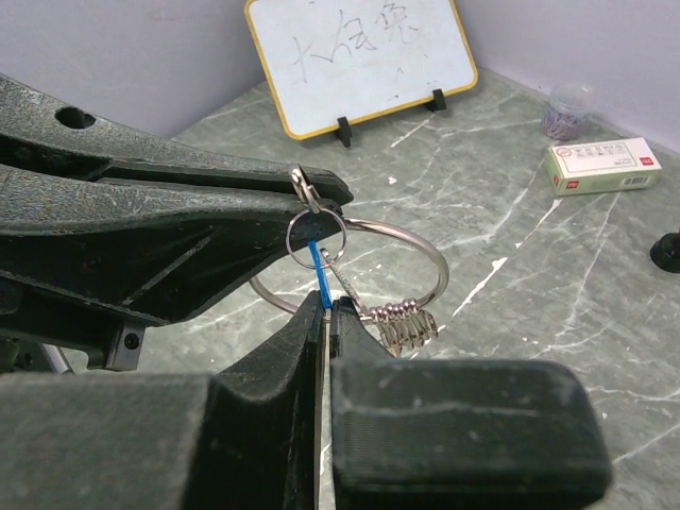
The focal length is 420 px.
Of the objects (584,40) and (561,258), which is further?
(584,40)

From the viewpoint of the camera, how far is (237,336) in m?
0.455

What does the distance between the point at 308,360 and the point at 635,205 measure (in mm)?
547

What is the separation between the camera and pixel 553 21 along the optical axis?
569mm

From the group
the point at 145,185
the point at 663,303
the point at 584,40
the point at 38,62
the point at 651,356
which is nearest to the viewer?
the point at 145,185

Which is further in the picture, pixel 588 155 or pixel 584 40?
pixel 584 40

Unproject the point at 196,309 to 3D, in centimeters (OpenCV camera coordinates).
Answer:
(-5.6, 2.1, 15.4)

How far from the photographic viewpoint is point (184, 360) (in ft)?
1.463

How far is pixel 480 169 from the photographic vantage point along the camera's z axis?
0.555 m

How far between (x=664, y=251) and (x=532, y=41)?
14.03 inches

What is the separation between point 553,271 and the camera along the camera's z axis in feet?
1.515

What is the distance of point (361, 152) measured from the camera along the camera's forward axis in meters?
0.595

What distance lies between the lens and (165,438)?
0.104 ft

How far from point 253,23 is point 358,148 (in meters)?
0.226

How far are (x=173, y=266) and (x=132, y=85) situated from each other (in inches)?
22.54

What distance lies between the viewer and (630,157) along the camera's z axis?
493mm

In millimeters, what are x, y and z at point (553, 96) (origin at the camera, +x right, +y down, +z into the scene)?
(271, -206, 547)
